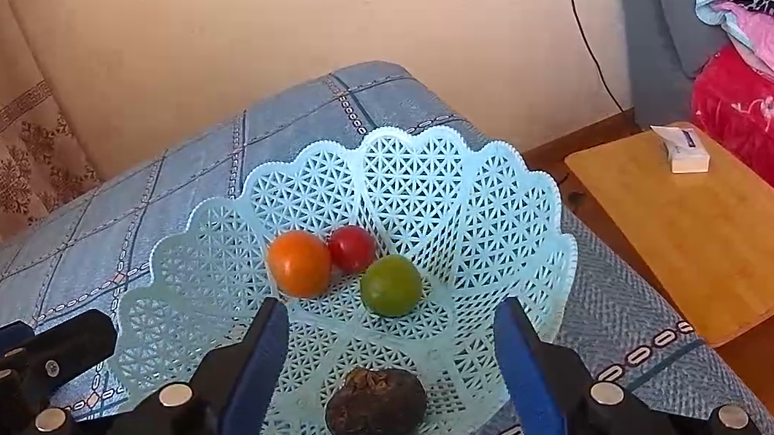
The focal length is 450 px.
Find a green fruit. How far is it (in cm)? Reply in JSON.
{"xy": [391, 285], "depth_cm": 20.7}
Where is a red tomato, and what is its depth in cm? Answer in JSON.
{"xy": [353, 248], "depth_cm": 24.3}
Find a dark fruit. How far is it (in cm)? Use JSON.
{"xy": [376, 409], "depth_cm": 14.6}
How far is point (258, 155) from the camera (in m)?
0.41
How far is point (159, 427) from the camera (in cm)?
6.5
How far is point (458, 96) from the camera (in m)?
1.28
